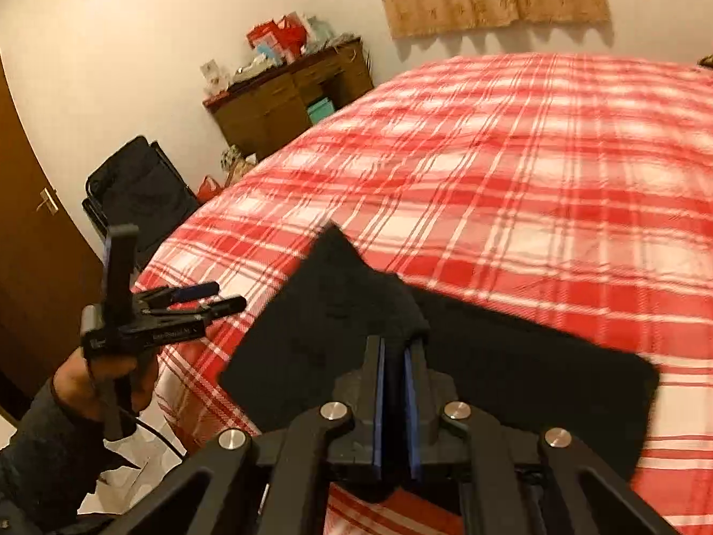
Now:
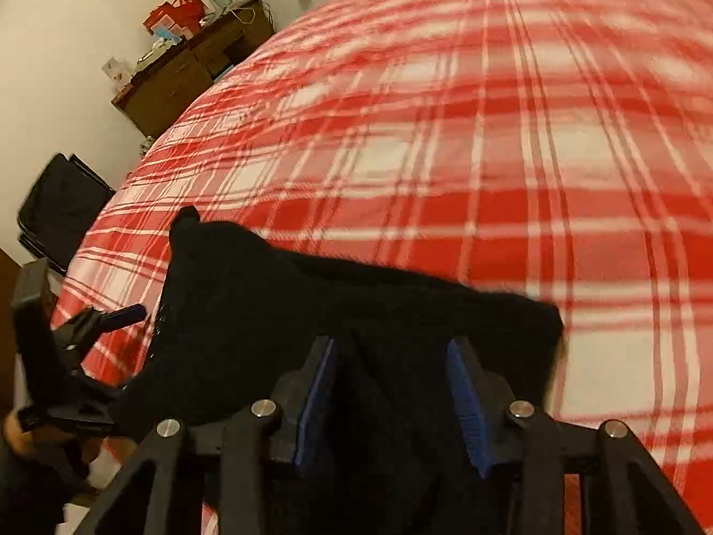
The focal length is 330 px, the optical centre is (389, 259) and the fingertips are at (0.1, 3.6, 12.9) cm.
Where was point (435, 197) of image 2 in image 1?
[576, 283]
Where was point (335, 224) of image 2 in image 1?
[499, 290]
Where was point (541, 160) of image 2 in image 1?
[646, 266]
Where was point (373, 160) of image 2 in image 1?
[524, 243]
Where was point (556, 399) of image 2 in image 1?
[652, 425]
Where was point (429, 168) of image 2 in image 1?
[569, 259]
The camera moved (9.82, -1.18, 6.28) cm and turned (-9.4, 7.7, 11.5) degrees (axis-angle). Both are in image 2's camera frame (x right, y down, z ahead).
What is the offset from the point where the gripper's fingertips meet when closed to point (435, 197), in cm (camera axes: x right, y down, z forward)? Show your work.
Same point in image 1: (576, 283)
Lens distortion: too large to triangulate
Depth ≈ 21.8 cm
Right of the camera = (x − centre x) × depth / focal length = (435 − 389) × 21.8 / 330 = 3.0 cm
Down from the camera = (y − centre y) × depth / focal length = (197 − 259) × 21.8 / 330 = -4.1 cm
Offset = (right, down, depth) − fingertips = (3.0, -4.1, 21.8) − (0.1, 3.6, 12.9) = (2.9, -7.7, 8.9) cm
Between the fingers? no
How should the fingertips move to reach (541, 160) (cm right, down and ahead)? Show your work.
Same point in image 1: (646, 266)
Lens distortion: too large to triangulate
Depth ≈ 20.4 cm
Right of the camera ≈ 10.5 cm
Down from the camera ≈ -6.9 cm
Offset = (right, down, depth) − fingertips = (10.5, -6.9, 20.4) − (0.1, 3.6, 12.9) = (10.4, -10.5, 7.5) cm
Between the fingers? no
